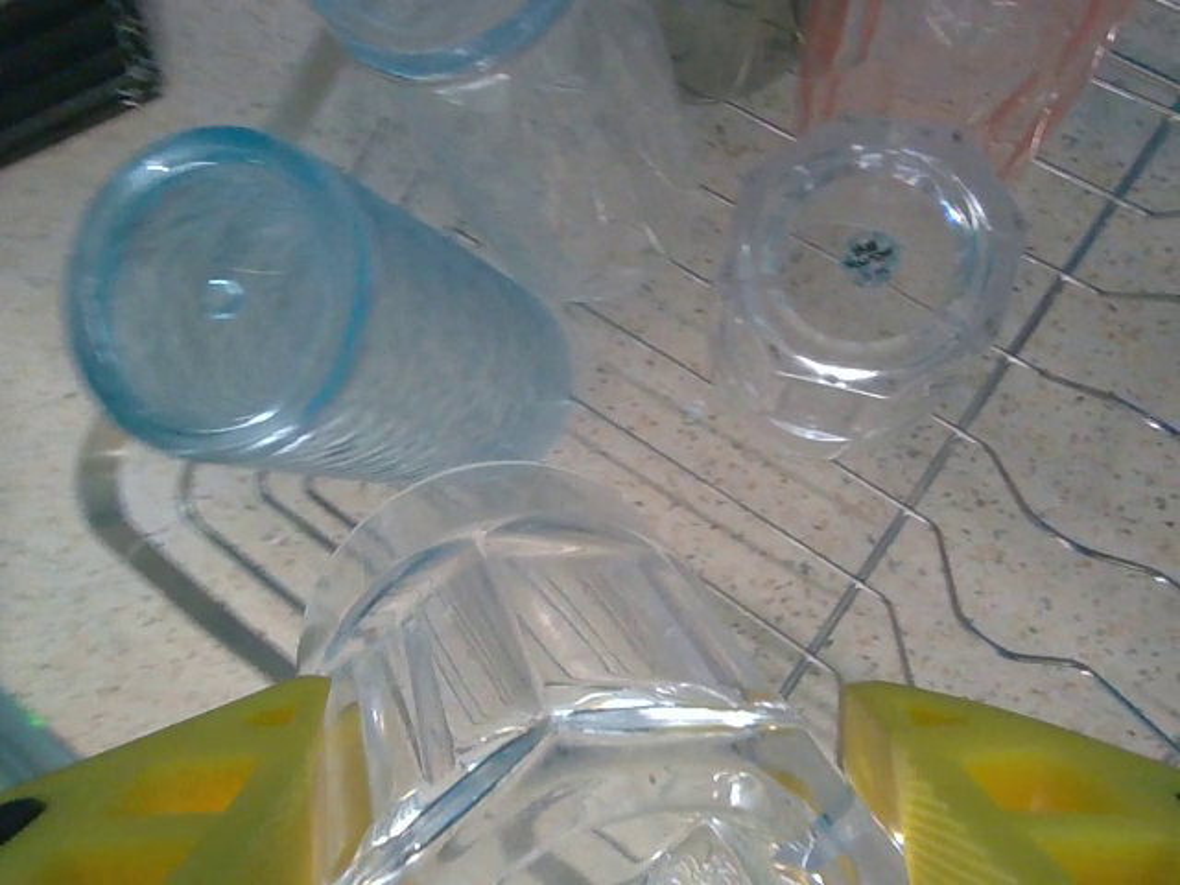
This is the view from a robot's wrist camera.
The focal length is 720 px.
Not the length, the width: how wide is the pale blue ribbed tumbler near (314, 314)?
6.1 centimeters
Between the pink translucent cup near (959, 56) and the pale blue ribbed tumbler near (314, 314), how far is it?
14.7 centimeters
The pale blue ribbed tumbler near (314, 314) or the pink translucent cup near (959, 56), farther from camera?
the pink translucent cup
